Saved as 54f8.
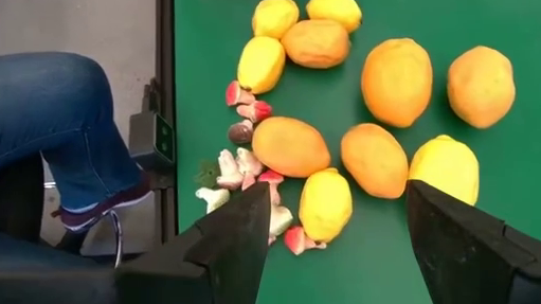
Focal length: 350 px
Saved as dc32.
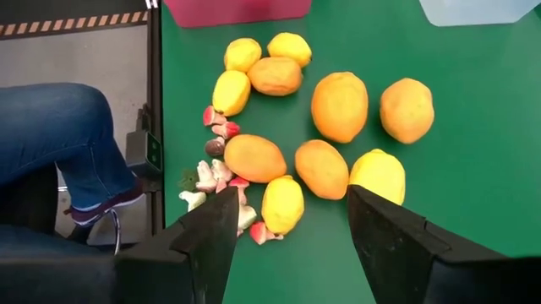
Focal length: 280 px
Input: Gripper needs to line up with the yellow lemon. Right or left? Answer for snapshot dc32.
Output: Right
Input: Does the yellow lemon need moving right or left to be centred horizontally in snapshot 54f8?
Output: Left
